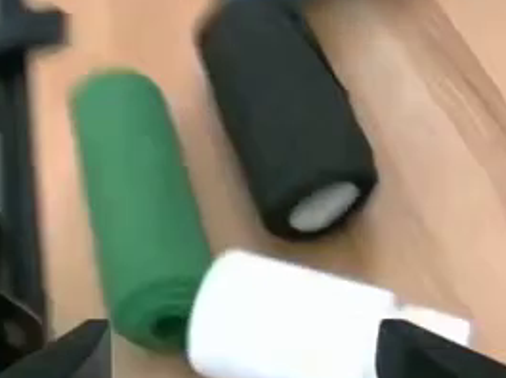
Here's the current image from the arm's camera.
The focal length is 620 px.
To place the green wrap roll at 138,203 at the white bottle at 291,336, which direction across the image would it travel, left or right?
right
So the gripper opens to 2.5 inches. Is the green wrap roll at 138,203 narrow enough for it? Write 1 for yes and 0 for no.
1
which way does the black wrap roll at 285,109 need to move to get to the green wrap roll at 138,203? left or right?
left
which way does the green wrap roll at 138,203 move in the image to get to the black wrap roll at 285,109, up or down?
up
